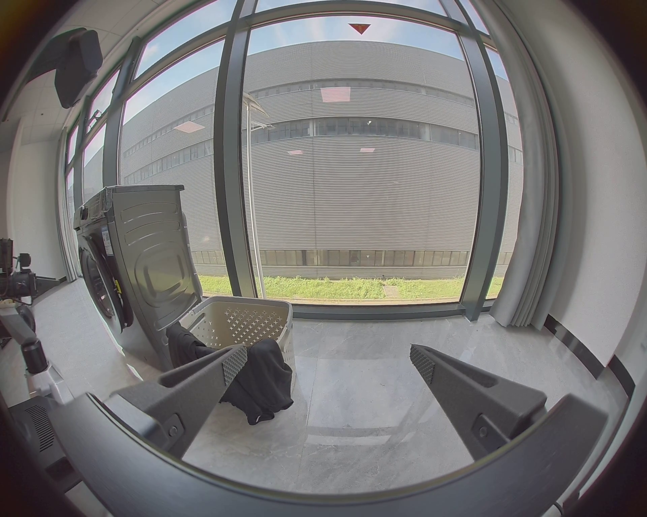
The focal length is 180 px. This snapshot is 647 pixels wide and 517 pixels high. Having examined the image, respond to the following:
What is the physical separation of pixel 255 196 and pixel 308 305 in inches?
29.83

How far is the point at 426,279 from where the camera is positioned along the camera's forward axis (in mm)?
1015

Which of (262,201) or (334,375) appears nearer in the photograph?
(334,375)

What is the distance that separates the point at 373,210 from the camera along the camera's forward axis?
91.4 centimetres

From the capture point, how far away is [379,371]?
26.59 inches

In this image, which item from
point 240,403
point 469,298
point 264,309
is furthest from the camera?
point 469,298

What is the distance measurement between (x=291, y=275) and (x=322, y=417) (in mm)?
770

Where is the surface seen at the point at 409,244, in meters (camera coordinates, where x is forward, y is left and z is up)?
(0.957, -0.497, 0.079)

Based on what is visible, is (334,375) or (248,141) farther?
(248,141)

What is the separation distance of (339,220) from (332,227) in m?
0.058

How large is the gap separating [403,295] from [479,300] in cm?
49.9

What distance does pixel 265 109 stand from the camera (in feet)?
2.493

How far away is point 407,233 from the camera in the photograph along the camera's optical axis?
0.936 metres

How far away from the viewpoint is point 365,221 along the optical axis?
937mm

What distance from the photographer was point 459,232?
0.903 meters

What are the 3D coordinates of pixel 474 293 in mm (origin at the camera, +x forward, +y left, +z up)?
(889, -957, -224)

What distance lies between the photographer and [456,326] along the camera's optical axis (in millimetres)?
886

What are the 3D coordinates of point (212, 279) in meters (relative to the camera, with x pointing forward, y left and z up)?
(1.125, 0.803, -0.154)

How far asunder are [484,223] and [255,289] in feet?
4.961

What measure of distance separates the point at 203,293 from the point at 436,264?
1.655 metres

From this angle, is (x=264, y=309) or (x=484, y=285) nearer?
(x=264, y=309)

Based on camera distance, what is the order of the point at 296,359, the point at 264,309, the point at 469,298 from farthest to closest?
the point at 469,298
the point at 296,359
the point at 264,309

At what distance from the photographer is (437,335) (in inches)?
33.30
